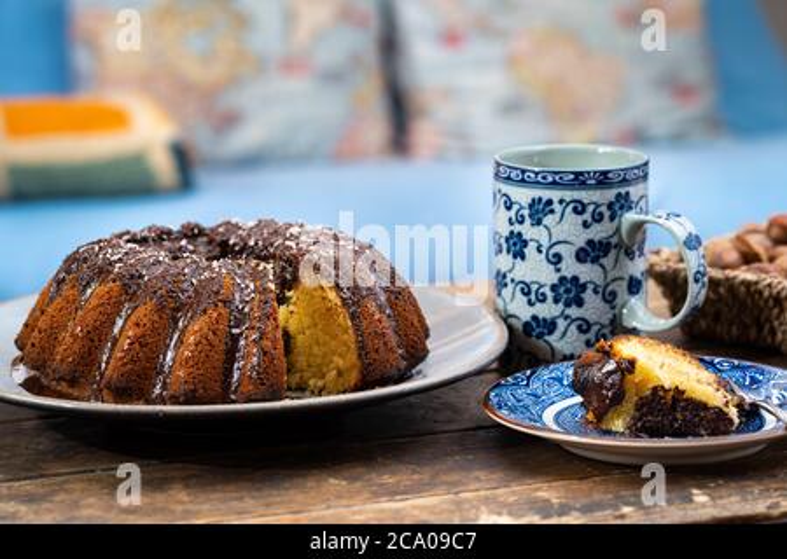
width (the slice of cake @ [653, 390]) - 0.048m
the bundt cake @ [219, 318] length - 0.217m
